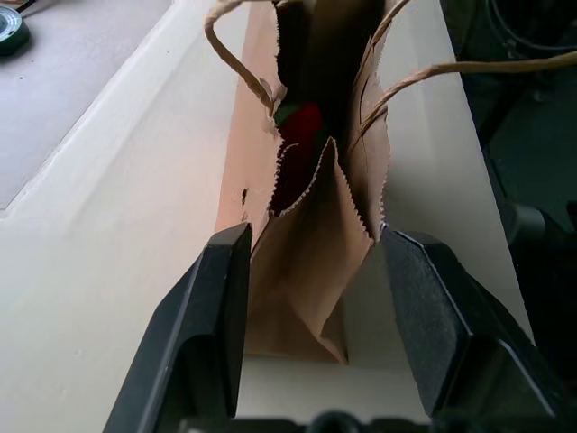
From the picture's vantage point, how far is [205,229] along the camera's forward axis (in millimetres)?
268

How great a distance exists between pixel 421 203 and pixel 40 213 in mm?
285

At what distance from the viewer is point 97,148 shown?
0.302 m

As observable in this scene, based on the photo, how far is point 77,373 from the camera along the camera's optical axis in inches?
8.15

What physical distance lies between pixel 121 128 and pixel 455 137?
304 mm

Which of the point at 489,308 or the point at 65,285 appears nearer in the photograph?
the point at 489,308

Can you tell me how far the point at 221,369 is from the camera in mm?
66

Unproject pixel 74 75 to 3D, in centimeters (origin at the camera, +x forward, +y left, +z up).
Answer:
(35.6, 21.5, 14.7)

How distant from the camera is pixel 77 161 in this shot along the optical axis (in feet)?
0.957

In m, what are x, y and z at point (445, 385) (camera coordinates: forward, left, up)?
(0.067, -0.030, -0.031)

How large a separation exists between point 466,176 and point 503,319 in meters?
0.267

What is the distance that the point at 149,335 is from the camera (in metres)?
0.063

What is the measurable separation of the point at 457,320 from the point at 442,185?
254mm

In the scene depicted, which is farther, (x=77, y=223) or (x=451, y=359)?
(x=77, y=223)

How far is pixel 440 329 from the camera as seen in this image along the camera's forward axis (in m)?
0.067

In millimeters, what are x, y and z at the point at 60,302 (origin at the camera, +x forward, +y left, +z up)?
(226, 144, -52)

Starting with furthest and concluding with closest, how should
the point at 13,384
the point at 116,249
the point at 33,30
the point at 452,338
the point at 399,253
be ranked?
the point at 33,30, the point at 116,249, the point at 13,384, the point at 399,253, the point at 452,338

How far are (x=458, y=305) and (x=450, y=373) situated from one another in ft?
0.042

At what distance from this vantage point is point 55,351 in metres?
0.212

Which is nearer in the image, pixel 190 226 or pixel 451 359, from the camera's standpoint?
pixel 451 359

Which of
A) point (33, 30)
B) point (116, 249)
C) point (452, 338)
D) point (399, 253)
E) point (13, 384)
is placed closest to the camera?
point (452, 338)

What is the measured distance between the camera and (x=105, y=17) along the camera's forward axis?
0.423 meters
